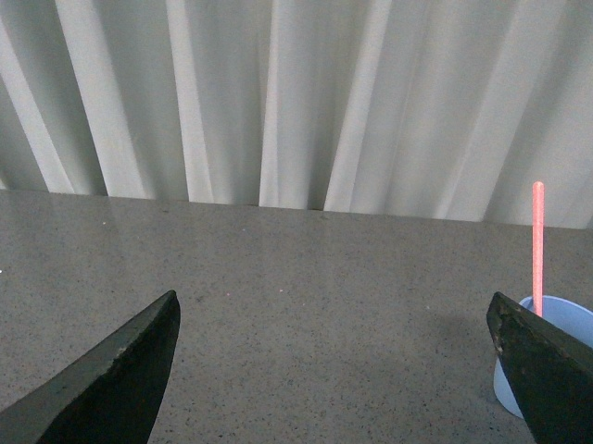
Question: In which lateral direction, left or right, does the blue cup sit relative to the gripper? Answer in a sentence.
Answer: To center on the blue cup, the arm must translate right.

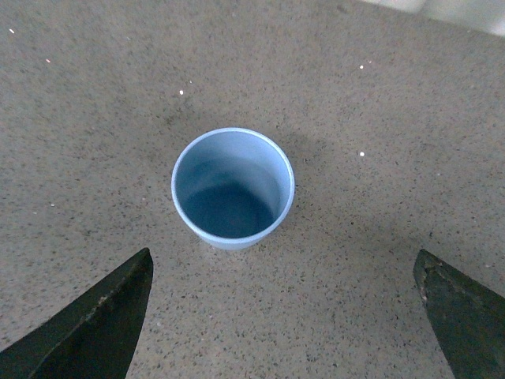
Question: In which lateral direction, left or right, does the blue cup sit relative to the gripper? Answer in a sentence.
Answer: To center on the blue cup, the arm must translate left.

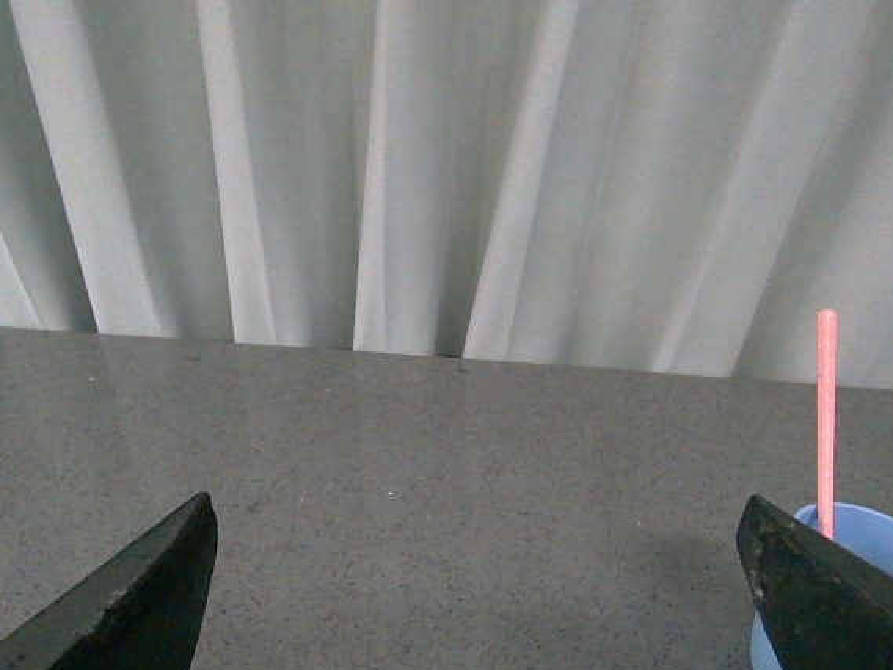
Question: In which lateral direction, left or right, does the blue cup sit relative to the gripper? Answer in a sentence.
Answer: To center on the blue cup, the arm must translate right.

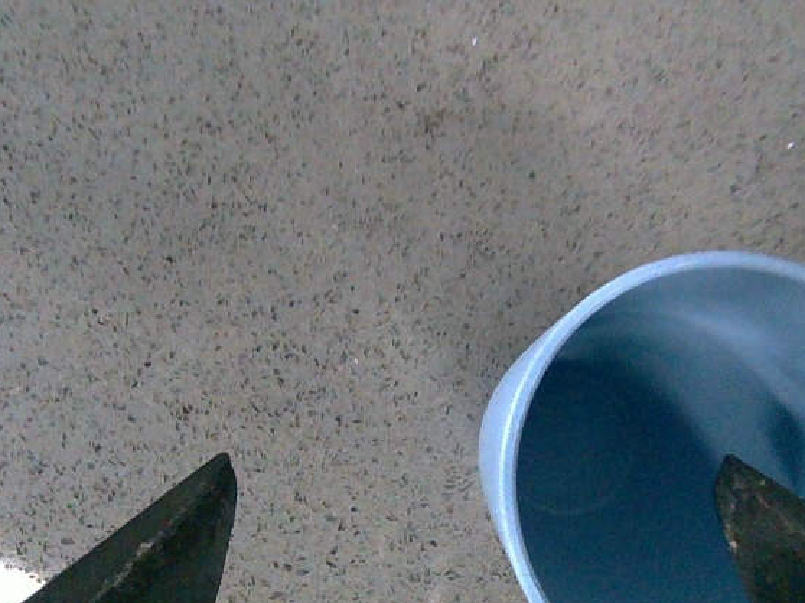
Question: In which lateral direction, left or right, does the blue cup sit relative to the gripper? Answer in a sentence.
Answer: To center on the blue cup, the arm must translate right.

